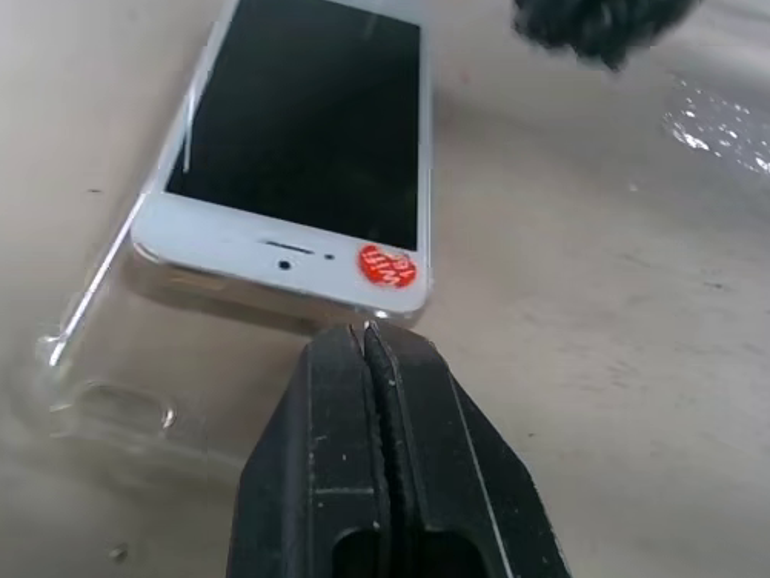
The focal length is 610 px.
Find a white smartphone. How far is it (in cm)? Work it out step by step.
Location: (286, 185)
Opposite edges: (183, 103), (431, 164)
Size in pixels = sqrt((431 - 183)**2 + (164 - 103)**2) = 255 px
True size ~ 5.7 cm
Distance = focal length * true size / size in pixels = 610 * 5.7 / 255 = 13.6 cm
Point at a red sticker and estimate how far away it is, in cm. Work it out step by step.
Location: (386, 269)
Opposite edges: (358, 259), (416, 277)
Size in pixels = sqrt((416 - 358)**2 + (277 - 259)**2) = 61 px
True size ~ 1.2 cm
Distance = focal length * true size / size in pixels = 610 * 1.2 / 61 = 12.0 cm
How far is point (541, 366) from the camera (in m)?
0.12
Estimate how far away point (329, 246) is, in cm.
11.8
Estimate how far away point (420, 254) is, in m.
0.12
